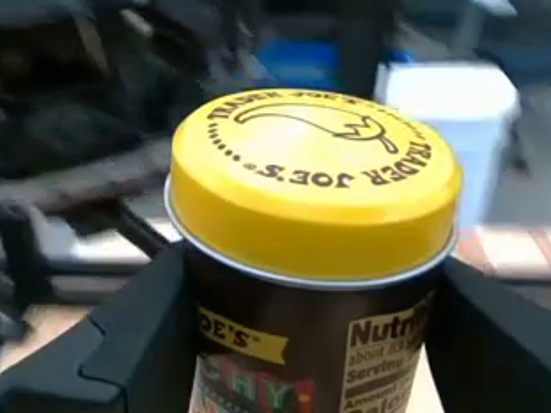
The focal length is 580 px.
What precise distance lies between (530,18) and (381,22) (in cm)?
260.7

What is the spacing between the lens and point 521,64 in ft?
7.756

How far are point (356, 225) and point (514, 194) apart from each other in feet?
8.455

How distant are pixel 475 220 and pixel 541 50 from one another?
3.660 ft

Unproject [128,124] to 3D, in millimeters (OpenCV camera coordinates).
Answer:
(-62, -34, 238)

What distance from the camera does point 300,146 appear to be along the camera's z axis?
8.8 centimetres

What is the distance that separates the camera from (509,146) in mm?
2780

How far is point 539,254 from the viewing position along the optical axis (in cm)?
72.8

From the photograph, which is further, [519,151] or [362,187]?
[519,151]

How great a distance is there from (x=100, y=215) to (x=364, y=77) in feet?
1.105

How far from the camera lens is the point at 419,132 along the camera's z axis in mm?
97

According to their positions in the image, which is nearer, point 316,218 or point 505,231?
point 316,218

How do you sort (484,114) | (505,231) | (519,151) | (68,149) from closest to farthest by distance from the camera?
(68,149)
(505,231)
(484,114)
(519,151)

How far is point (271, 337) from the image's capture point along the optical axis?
8.6 centimetres

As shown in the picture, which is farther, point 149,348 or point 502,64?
point 502,64

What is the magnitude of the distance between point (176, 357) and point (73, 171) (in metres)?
0.172

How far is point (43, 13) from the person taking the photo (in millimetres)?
192

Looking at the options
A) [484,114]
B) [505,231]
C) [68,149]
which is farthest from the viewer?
[484,114]

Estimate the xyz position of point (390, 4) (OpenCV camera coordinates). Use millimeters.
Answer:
(100, -177, 496)

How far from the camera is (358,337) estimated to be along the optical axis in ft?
0.281

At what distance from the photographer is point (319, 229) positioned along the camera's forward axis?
0.076 meters

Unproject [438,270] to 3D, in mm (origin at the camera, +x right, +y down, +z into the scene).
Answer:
(25, 10, 91)

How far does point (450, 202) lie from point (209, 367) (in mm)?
47
